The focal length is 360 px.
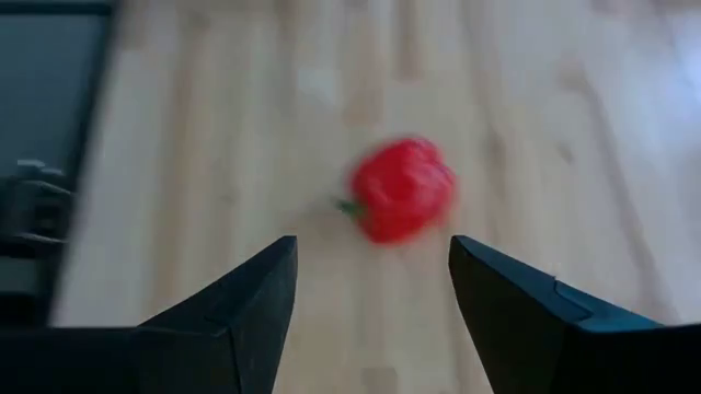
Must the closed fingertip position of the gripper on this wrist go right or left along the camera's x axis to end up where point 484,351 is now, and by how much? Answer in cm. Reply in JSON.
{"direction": "right", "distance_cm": 2.3}

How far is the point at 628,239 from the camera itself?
31.1cm

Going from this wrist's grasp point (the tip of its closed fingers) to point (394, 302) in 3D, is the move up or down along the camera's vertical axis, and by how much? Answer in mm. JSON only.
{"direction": "down", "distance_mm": 70}

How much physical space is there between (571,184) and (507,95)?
106mm

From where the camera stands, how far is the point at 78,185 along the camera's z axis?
1.061 ft

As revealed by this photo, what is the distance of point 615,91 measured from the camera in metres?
0.360

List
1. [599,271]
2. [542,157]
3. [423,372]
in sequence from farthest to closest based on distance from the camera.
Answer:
[542,157] > [599,271] > [423,372]

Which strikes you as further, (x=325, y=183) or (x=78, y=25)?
(x=78, y=25)

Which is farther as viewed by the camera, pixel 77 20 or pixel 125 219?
pixel 77 20

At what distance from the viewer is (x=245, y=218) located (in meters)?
0.318

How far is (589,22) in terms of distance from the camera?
0.388 m

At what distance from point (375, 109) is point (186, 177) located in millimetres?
192

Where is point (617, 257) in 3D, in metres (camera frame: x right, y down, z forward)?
(0.234, 0.053, 0.306)

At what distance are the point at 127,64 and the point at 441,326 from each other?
40.5 centimetres

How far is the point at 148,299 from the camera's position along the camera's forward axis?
29.6 cm

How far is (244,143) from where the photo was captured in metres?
0.342

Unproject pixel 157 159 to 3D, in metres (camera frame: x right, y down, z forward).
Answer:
(-0.182, -0.036, 0.337)

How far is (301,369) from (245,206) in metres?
0.146

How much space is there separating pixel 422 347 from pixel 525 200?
0.526 feet

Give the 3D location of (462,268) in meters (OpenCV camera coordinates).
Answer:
(0.031, 0.020, 0.096)

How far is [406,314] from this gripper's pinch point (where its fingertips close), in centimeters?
20.3

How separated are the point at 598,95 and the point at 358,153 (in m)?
0.254

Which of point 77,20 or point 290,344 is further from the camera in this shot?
point 77,20

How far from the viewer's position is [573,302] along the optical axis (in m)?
0.064

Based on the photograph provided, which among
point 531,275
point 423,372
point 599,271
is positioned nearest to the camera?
point 531,275

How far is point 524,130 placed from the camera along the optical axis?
346 millimetres

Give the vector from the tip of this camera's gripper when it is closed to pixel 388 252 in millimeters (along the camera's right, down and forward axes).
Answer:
(24, 30, 200)
